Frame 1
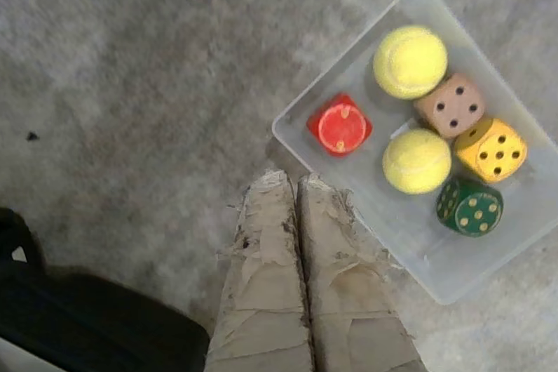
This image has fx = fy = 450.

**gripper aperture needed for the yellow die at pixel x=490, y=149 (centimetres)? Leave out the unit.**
5.2

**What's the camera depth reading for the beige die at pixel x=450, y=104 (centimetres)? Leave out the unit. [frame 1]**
41.6

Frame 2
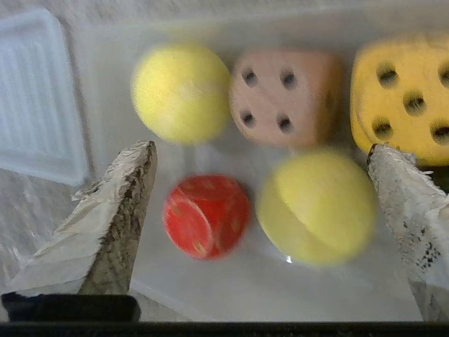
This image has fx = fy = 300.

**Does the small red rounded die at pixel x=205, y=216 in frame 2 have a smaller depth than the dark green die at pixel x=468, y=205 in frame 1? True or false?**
true

